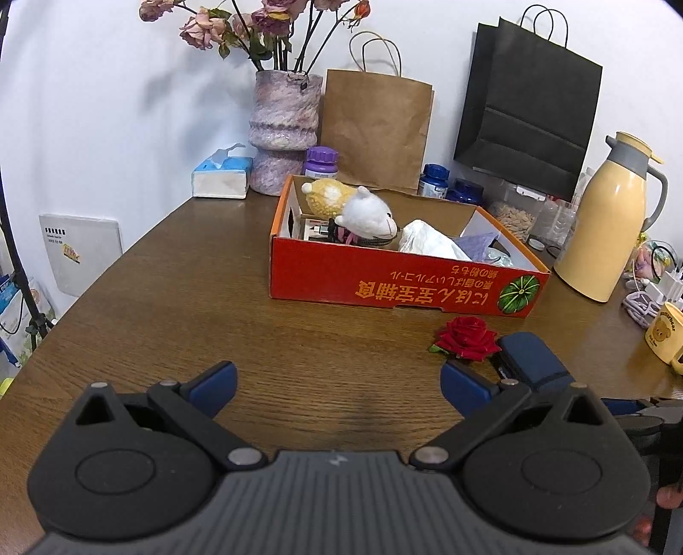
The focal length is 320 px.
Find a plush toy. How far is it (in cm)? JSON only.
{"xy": [328, 195], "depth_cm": 38.2}
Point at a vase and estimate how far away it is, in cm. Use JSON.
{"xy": [283, 124], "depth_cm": 49.9}
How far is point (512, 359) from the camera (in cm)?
26.5
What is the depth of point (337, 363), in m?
0.27
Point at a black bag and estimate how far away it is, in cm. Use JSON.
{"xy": [532, 93], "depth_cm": 44.4}
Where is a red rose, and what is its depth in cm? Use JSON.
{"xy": [465, 336], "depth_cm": 27.5}
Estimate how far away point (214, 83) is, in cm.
56.3
